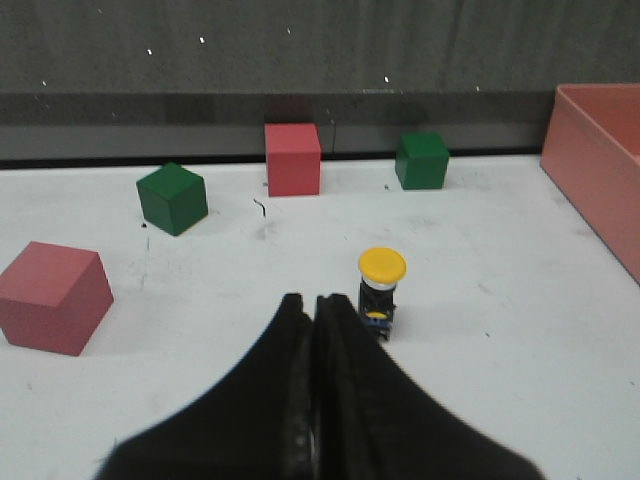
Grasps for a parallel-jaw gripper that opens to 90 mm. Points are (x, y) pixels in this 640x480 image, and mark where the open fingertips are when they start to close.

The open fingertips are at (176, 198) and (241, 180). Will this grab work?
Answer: No

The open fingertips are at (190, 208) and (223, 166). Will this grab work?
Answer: No

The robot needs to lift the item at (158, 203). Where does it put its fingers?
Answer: [[137, 214], [207, 193]]

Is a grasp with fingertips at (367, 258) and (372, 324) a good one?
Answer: Yes

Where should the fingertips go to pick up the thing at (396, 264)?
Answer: [[342, 283], [414, 297]]

